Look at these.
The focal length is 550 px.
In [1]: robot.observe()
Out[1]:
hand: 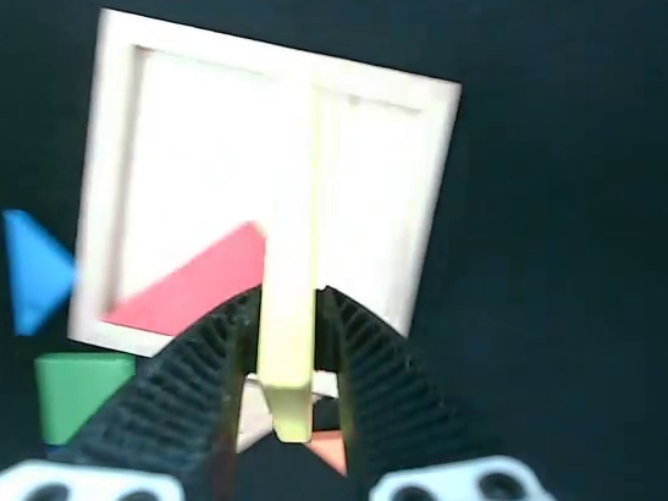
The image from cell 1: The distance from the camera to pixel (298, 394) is 12.0 centimetres.
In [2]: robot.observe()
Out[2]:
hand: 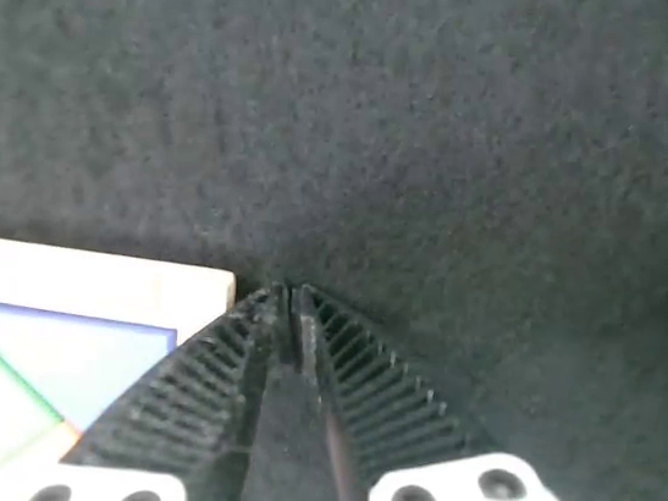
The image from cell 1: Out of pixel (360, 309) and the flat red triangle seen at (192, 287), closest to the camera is pixel (360, 309).
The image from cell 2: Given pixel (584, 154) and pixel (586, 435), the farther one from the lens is pixel (586, 435).
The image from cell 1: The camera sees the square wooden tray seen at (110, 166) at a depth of 19.9 centimetres.
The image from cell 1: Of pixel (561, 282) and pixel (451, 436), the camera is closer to pixel (451, 436).
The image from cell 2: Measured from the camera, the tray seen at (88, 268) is 11.0 centimetres away.
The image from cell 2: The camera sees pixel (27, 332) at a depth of 11.5 centimetres.
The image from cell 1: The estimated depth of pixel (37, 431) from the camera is 22.6 centimetres.
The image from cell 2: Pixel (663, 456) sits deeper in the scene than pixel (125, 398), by 3.5 centimetres.
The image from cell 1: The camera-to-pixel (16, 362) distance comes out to 22.2 centimetres.
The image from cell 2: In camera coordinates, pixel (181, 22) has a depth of 10.1 centimetres.
